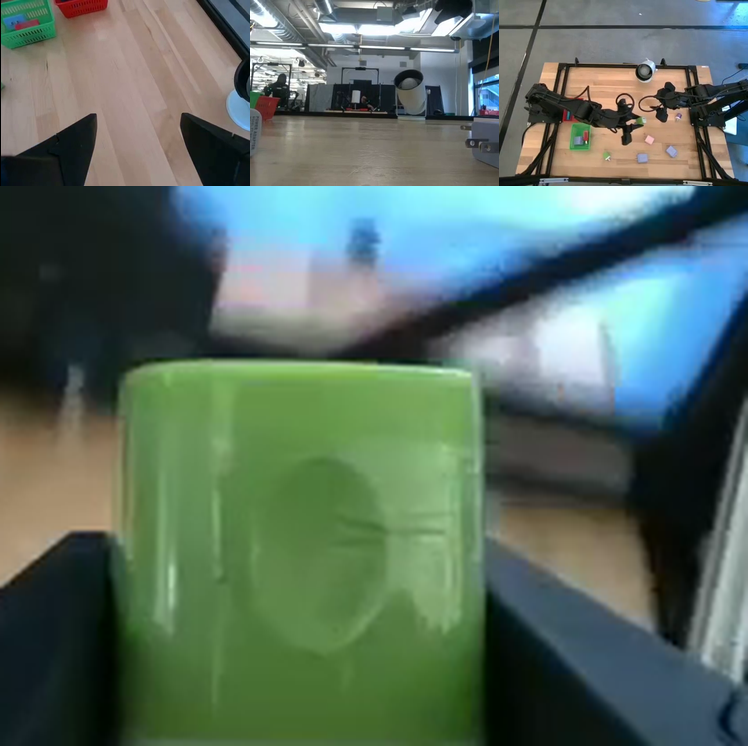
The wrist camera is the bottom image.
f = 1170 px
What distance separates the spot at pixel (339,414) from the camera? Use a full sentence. The camera is separated from the spot at pixel (339,414) by 89 mm.
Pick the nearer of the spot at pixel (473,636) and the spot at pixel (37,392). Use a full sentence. Between the spot at pixel (473,636) and the spot at pixel (37,392), the one that comes first in depth is the spot at pixel (473,636).
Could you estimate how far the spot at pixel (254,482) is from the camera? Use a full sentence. The camera sees the spot at pixel (254,482) at a depth of 88 mm.
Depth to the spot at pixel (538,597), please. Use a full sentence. Along the camera's viewing axis, the spot at pixel (538,597) is 95 mm out.
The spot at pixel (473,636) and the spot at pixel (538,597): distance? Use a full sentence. From the spot at pixel (473,636) to the spot at pixel (538,597) it is 7 mm.
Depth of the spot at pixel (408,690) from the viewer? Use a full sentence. Looking through the camera, the spot at pixel (408,690) is about 90 mm away.
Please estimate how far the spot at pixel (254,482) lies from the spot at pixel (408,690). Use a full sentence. The vector from the spot at pixel (254,482) to the spot at pixel (408,690) has a length of 19 mm.
